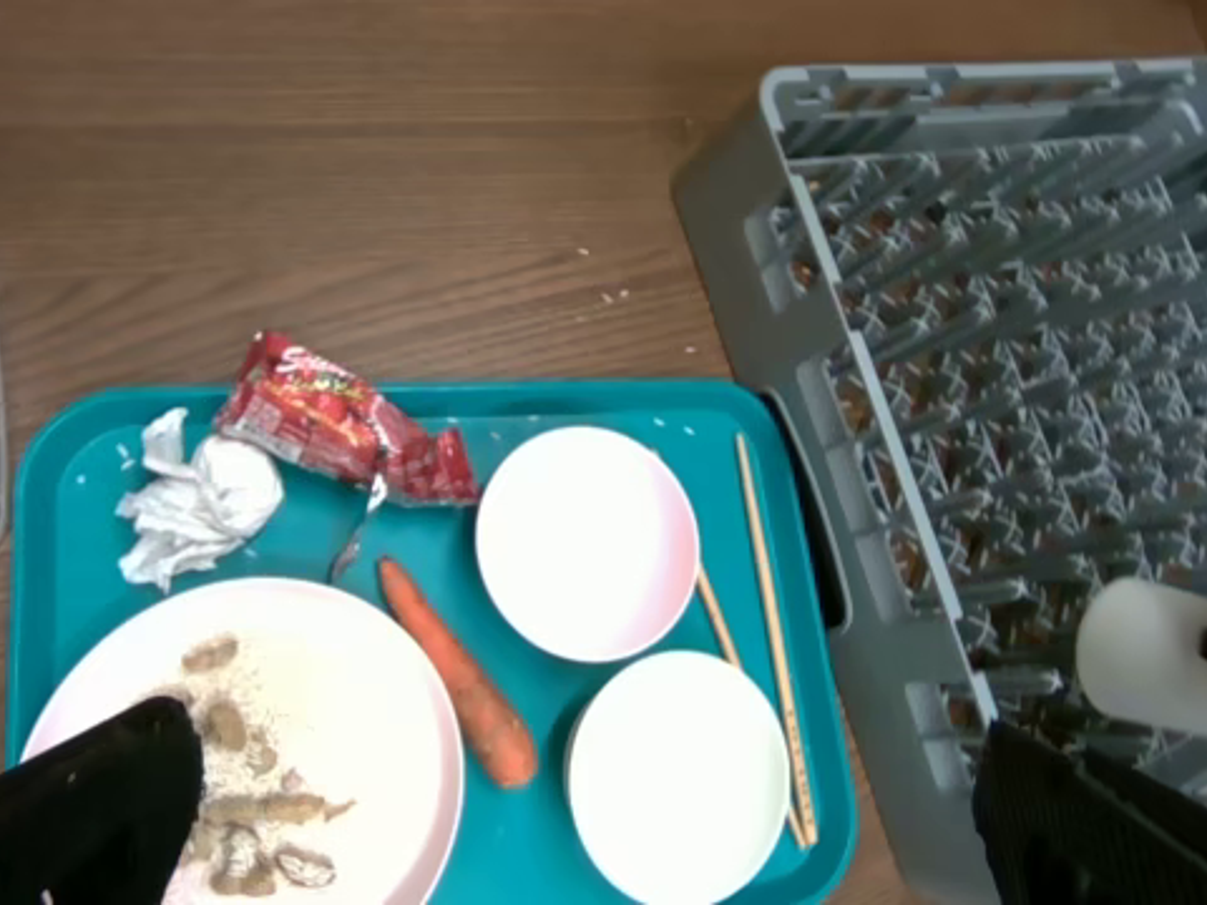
[request] Longest side of the red wrapper — how long? [cm]
[reply] ~12.7 cm
[request] Report the depth value at the red wrapper. [cm]
[reply] ~40.1 cm
[request] what's the real distance the white tissue at <204, 504> to the red wrapper at <305, 411>
[cm]
[reply] ~6.4 cm
